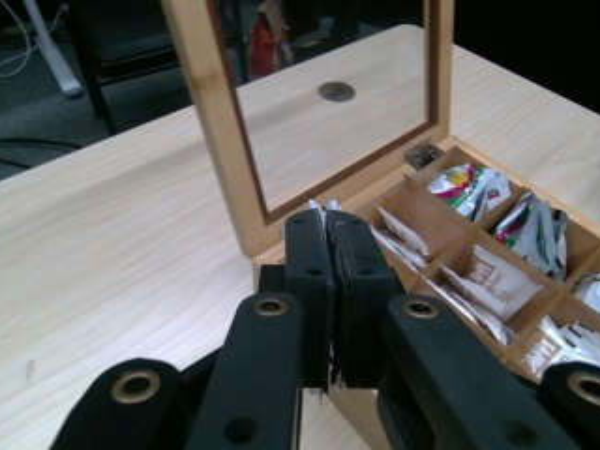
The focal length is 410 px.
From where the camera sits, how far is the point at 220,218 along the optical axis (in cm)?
39.8

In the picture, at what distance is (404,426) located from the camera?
0.233ft

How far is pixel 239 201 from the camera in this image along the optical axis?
260mm

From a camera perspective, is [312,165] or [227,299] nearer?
[312,165]

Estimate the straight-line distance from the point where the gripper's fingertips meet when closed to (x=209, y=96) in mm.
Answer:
146

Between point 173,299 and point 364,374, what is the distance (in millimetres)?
284

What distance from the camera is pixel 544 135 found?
0.509 metres

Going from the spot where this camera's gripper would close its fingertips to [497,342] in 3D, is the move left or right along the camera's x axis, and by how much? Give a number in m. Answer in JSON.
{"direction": "right", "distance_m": 0.122}

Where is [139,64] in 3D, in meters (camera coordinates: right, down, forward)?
(-0.428, -0.427, 1.068)

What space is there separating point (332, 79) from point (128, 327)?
0.811 feet

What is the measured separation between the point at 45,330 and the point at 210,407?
332mm

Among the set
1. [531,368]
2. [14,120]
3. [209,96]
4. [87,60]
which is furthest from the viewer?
[14,120]

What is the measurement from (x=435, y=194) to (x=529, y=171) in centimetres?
19.3

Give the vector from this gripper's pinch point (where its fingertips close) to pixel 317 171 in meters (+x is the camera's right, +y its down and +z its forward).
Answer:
(0.006, -0.047, 0.188)

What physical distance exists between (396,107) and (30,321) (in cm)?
34.5

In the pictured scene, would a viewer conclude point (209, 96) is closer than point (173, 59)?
Yes

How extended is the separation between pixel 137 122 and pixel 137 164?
1.104 meters

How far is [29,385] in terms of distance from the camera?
0.949ft

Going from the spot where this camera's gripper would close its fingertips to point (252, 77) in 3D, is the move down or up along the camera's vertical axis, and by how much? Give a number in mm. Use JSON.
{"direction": "up", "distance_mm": 94}

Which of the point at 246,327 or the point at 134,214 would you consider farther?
the point at 134,214

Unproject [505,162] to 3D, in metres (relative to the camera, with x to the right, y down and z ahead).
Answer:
(0.236, -0.072, 0.474)

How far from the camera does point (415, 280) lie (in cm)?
27.7

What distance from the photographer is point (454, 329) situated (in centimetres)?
7.0

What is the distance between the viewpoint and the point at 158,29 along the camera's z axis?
1082 millimetres

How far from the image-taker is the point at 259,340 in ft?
0.213

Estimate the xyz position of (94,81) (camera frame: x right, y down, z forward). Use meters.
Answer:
(-0.557, -0.389, 1.082)

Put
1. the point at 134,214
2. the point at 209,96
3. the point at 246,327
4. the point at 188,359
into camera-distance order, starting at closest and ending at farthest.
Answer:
1. the point at 246,327
2. the point at 209,96
3. the point at 188,359
4. the point at 134,214
